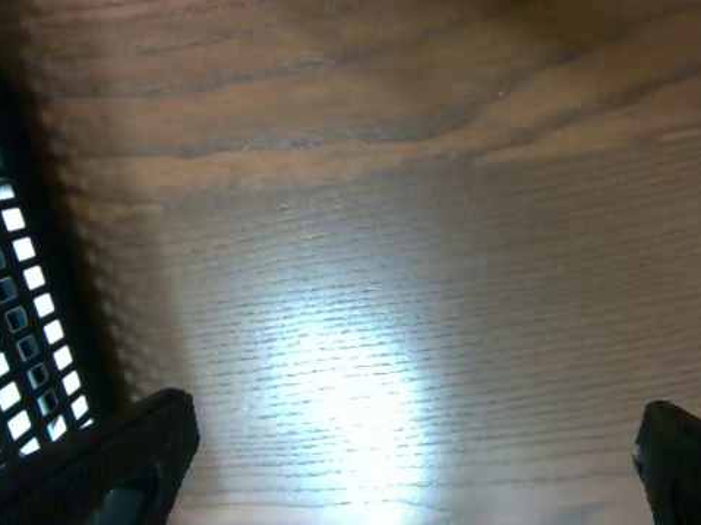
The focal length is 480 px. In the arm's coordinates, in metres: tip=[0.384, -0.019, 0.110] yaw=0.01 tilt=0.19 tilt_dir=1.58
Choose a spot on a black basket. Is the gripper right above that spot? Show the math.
Black basket: pixel (31, 391)
Spot straight below the gripper: (414, 273)
Error right in the picture ≈ -0.148 m
Error up in the picture ≈ -0.038 m
Picture right, in the arm's axes = (cos(yaw), sin(yaw)) = (cos(0.01), sin(0.01)) = (1.000, 0.010)
Picture up, in the arm's axes = (-sin(yaw), cos(yaw)) = (-0.010, 1.000)
Move = error right × picture right + error up × picture up = -0.148 × (1.000, 0.010) + (-0.038) × (-0.010, 1.000) = (-0.148, -0.039) m
Target = tip + move = (0.384, -0.019) + (-0.148, -0.039) = (0.236, -0.058) m
Length of the move = √((-0.148)² + (-0.039)²) = 0.153 m
Lined up (within 0.02 m)? 0.153 ≥ 0.02, so no
